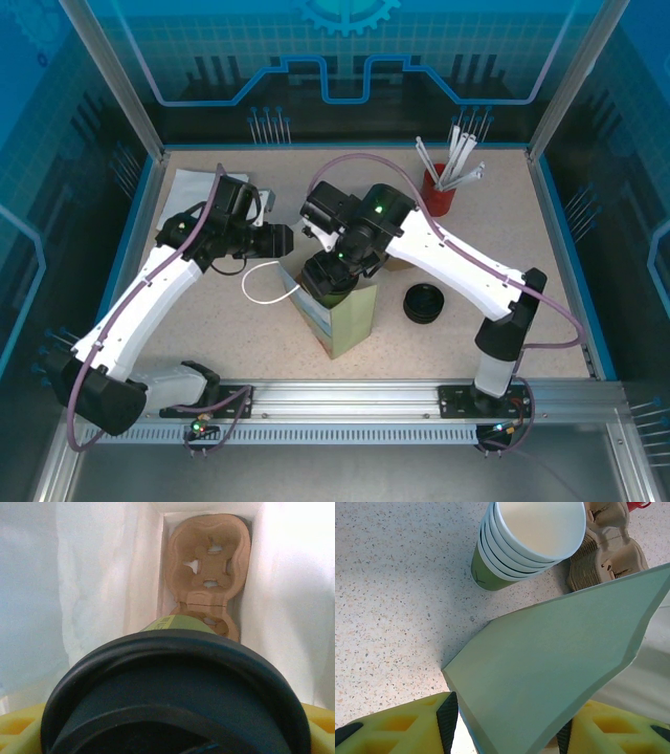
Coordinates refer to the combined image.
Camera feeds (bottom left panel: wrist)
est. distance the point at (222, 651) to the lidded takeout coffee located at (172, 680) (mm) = 16
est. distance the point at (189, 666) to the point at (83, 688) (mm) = 35
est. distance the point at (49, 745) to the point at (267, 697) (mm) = 68
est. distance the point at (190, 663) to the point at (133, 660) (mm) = 17
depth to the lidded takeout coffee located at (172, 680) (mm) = 55
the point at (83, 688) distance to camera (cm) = 6.5
